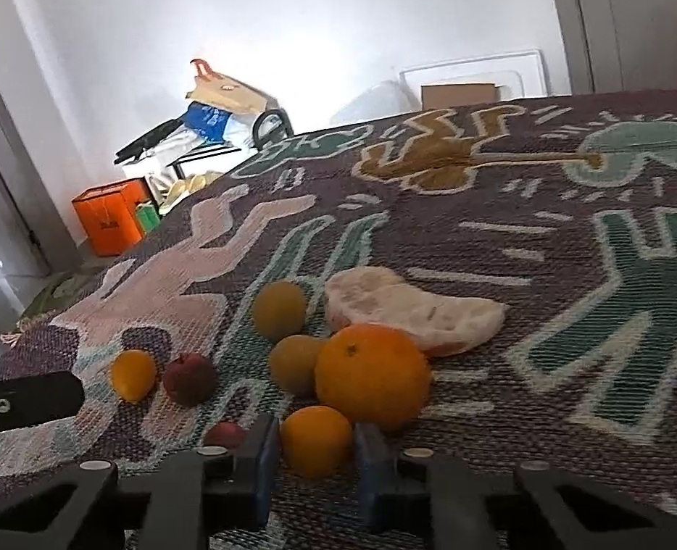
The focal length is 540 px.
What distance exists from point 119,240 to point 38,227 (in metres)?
0.573

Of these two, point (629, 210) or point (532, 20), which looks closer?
point (629, 210)

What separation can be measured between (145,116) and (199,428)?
226.6 cm

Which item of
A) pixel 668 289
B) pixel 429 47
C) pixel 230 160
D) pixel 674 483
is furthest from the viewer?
pixel 230 160

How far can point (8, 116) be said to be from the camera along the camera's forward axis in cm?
225.1

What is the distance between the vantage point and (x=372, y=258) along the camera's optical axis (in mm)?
298

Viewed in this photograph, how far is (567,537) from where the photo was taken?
0.206ft

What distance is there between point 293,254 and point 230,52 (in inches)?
70.47

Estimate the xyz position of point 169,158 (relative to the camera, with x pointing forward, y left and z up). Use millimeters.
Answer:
(1979, 646, 453)

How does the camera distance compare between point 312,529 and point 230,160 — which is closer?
point 312,529

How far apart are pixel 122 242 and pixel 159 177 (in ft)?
1.839

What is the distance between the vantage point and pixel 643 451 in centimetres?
14.9

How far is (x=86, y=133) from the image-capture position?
94.25 inches

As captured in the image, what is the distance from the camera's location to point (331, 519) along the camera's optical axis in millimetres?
167

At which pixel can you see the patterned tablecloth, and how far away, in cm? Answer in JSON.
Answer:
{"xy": [633, 327], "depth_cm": 19.5}

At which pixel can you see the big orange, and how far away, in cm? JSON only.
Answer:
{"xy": [372, 375], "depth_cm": 18.2}

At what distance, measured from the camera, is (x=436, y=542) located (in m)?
0.067

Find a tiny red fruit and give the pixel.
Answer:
(227, 434)

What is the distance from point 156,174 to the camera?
80.56 inches

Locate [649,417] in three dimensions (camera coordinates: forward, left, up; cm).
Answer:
(15.8, -10.6, -4.7)
